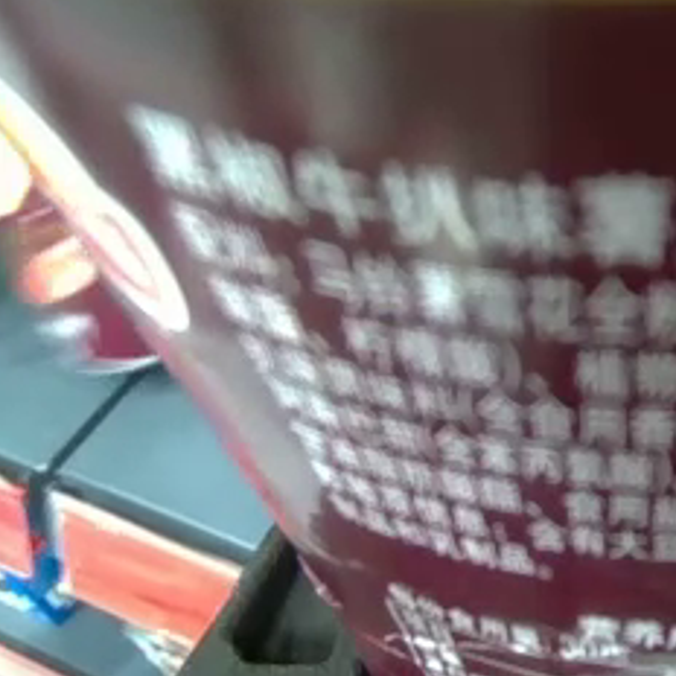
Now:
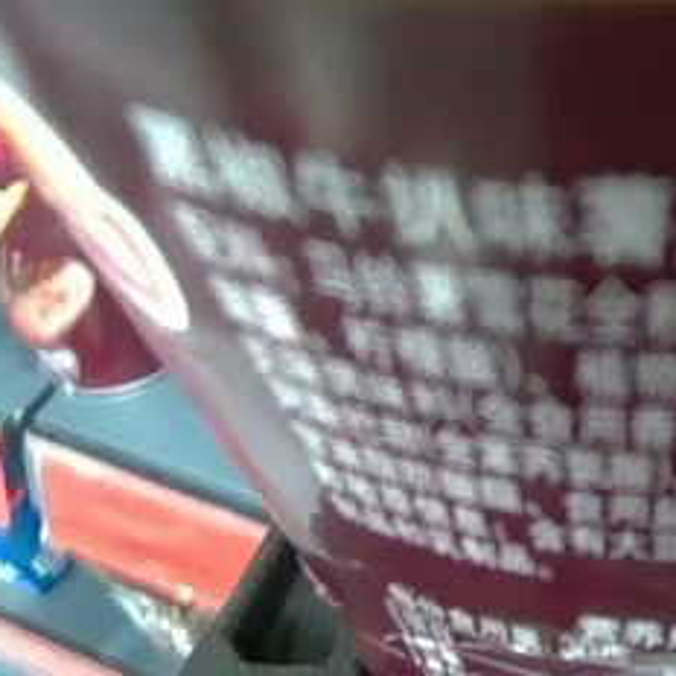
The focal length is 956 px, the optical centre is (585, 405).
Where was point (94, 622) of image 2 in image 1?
[106, 653]
